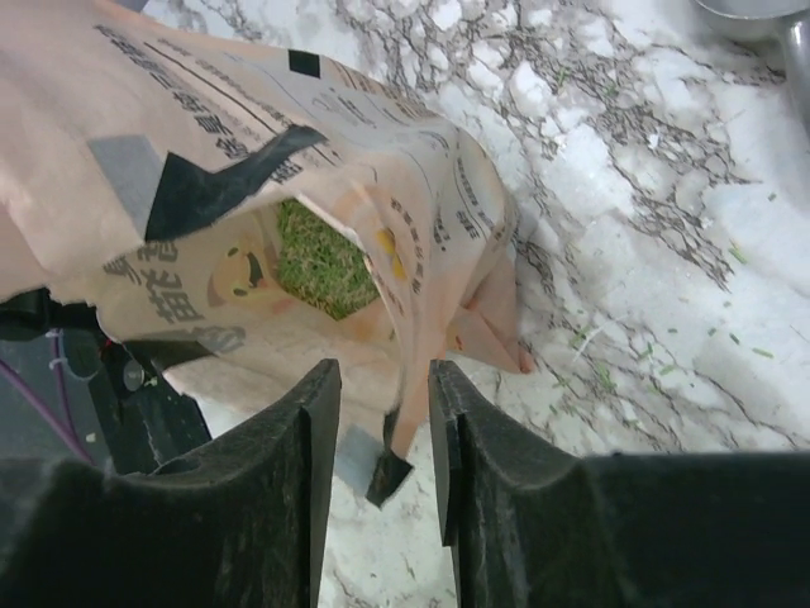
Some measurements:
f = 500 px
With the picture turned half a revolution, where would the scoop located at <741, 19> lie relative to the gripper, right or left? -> Left
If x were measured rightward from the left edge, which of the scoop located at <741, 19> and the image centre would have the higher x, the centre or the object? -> The object
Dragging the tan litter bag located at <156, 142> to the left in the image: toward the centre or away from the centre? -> Away from the centre
